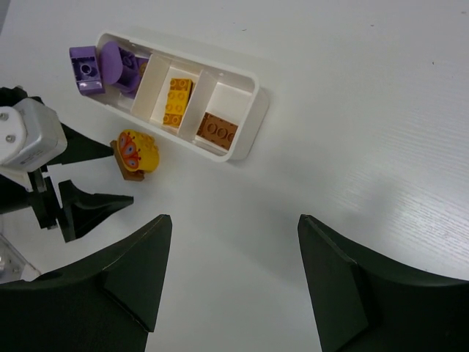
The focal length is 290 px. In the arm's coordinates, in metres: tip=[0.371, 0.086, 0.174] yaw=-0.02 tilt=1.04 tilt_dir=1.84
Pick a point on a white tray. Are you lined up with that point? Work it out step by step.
White tray: pixel (227, 92)
Where the gripper would land if lowered vertically: (309, 217)
Error right in the picture ≈ -0.096 m
Error up in the picture ≈ 0.158 m
Picture right, in the arm's axes = (cos(yaw), sin(yaw)) = (cos(-0.02), sin(-0.02)) = (1.000, -0.020)
Picture up, in the arm's axes = (-sin(yaw), cos(yaw)) = (0.020, 1.000)
Move = error right * picture right + error up * picture up = -0.096 * (1.000, -0.020) + 0.158 * (0.020, 1.000) = (-0.093, 0.160) m
Goal = tip + move = (0.371, 0.086) + (-0.093, 0.160) = (0.278, 0.246) m
Length of the move = sqrt((-0.093)^2 + 0.160^2) = 0.185 m
Lined up (within 0.02 m)? 0.185 >= 0.02, so no
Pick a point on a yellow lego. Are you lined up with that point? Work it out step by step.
Yellow lego: pixel (181, 86)
Where the gripper would land if lowered vertically: (309, 217)
Error right in the picture ≈ -0.150 m
Error up in the picture ≈ 0.167 m
Picture right, in the arm's axes = (cos(yaw), sin(yaw)) = (cos(-0.02), sin(-0.02)) = (1.000, -0.020)
Picture up, in the arm's axes = (-sin(yaw), cos(yaw)) = (0.020, 1.000)
Move = error right * picture right + error up * picture up = -0.150 * (1.000, -0.020) + 0.167 * (0.020, 1.000) = (-0.147, 0.170) m
Goal = tip + move = (0.371, 0.086) + (-0.147, 0.170) = (0.224, 0.256) m
Length of the move = sqrt((-0.147)^2 + 0.170^2) = 0.225 m
Lined up (within 0.02 m)? 0.225 >= 0.02, so no
